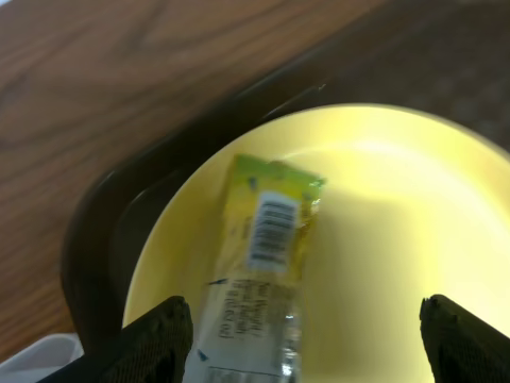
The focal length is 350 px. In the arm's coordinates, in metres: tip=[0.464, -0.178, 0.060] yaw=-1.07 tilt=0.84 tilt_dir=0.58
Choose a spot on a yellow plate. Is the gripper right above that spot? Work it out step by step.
Yellow plate: at (444, 222)
Spot straight below the gripper: (314, 320)
Gap right in the image: about 0.060 m
Gap up in the image: about 0.043 m
Image right, in the arm's axes = (cos(yaw), sin(yaw)) = (cos(-1.07), sin(-1.07)) = (0.480, -0.877)
Image up, in the arm's axes = (-sin(yaw), cos(yaw)) = (0.877, 0.480)
Move = gap right * image right + gap up * image up = 0.060 * (0.480, -0.877) + 0.043 * (0.877, 0.480) = (0.067, -0.032) m
Target = tip + move = (0.464, -0.178) + (0.067, -0.032) = (0.531, -0.210) m
Distance to move = sqrt(0.067^2 + (-0.032)^2) = 0.074 m
Lined up (within 0.02 m)? 0.074 >= 0.02, so no
